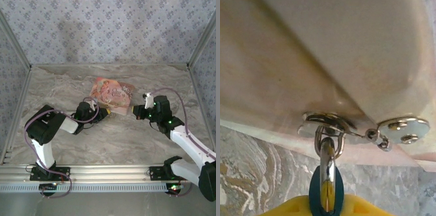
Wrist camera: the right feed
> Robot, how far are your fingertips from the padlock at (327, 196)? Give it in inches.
Looks like 0.8 in.
